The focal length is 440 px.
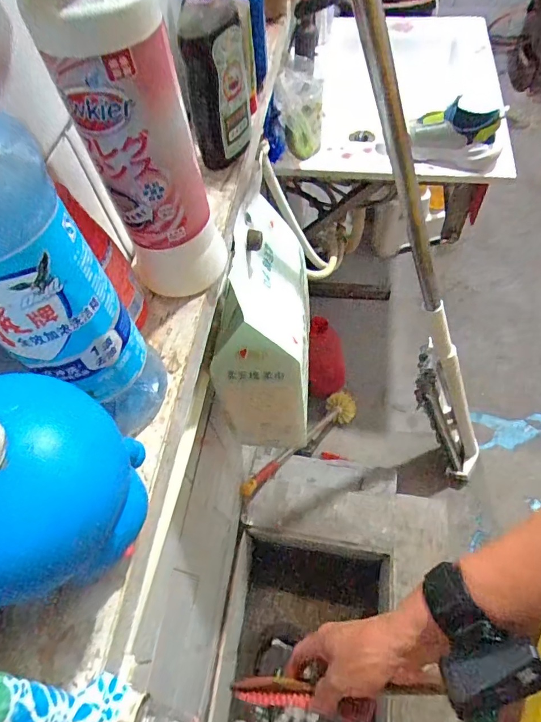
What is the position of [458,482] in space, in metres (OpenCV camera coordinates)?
(0.502, 0.324, 1.184)

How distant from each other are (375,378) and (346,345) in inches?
5.32

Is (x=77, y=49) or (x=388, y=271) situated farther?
(x=388, y=271)

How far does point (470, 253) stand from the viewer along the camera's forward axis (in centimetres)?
145.5

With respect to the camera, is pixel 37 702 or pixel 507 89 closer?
pixel 37 702

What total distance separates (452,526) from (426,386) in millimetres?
506

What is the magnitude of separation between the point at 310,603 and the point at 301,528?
0.674ft

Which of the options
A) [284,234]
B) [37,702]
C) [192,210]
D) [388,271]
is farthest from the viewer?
[388,271]

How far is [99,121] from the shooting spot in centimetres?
22.2

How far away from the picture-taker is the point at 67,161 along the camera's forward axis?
291 millimetres

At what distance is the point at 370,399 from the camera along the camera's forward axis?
1291 mm

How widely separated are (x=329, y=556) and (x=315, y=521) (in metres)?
0.140

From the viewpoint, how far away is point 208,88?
1.117 ft

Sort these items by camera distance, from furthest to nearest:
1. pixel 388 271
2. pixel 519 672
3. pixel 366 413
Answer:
pixel 388 271 → pixel 366 413 → pixel 519 672

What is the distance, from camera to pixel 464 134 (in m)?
0.744

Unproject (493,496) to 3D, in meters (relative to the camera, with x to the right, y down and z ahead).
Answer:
(0.588, 0.355, 1.167)

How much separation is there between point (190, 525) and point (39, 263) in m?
0.800

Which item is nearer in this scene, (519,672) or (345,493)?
(519,672)

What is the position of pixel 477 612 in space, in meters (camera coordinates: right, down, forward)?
(0.160, 0.194, 0.346)

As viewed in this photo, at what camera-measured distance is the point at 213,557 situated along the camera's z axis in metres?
0.902

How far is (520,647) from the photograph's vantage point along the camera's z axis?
32.3 centimetres

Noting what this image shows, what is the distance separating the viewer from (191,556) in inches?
34.46

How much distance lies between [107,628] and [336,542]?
766 millimetres
